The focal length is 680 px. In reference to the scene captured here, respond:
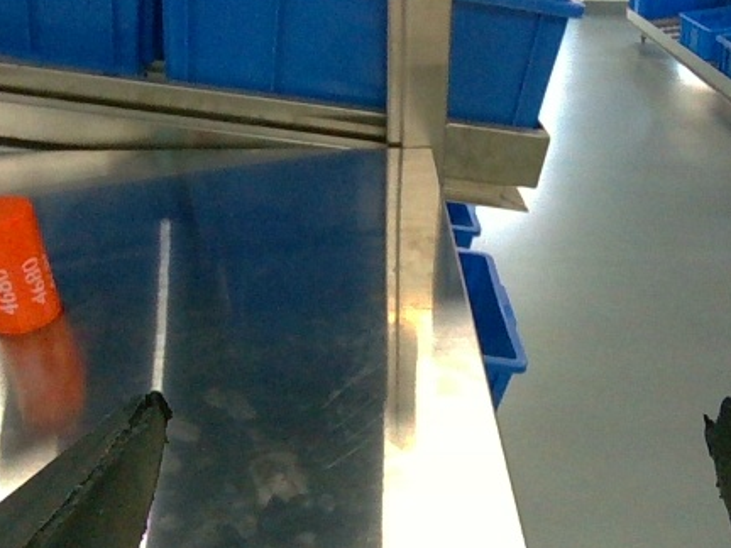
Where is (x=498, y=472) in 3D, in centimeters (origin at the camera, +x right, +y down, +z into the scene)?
(6.9, 10.4, 35.4)

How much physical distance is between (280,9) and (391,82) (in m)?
0.158

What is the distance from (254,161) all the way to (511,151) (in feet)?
1.008

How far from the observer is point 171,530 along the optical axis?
0.325 m

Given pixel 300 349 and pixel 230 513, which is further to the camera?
pixel 300 349

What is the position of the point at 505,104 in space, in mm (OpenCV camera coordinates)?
(168, -206, 810)

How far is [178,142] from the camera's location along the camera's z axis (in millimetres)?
757

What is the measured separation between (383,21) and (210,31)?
0.196 meters

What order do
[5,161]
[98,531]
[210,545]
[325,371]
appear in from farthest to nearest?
[5,161]
[325,371]
[210,545]
[98,531]

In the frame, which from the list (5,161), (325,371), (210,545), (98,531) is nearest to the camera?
(98,531)

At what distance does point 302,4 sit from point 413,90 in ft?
0.537

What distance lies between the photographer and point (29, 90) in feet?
2.486

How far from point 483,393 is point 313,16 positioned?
0.514 meters

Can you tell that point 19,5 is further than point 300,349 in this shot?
Yes

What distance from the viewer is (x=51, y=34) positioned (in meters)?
0.815

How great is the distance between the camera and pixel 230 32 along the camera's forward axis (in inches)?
30.07

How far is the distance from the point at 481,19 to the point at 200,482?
1.989 ft

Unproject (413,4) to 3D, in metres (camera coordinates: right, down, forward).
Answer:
(0.047, -0.268, 0.664)

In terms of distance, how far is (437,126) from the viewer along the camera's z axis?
0.732m

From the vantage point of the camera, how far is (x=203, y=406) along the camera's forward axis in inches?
15.69

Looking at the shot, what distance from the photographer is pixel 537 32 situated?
76.1 cm

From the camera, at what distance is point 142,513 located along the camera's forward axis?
0.095 m

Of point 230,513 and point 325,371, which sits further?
point 325,371
